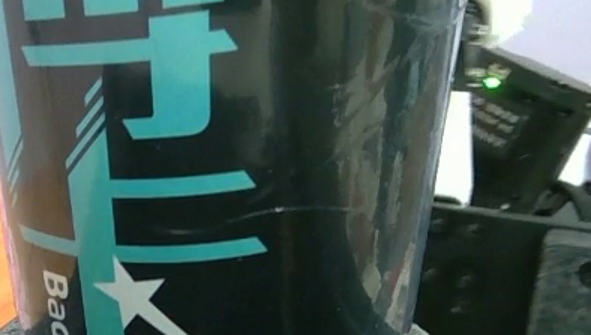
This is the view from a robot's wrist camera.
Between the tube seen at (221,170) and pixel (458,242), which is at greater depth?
Pixel (458,242) is farther.

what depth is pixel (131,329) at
It's 82 mm away.

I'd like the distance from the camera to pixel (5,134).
Its depth is about 80 mm.

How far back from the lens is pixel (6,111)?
The depth is 78 mm.

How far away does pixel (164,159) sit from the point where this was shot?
Its depth is about 75 mm.

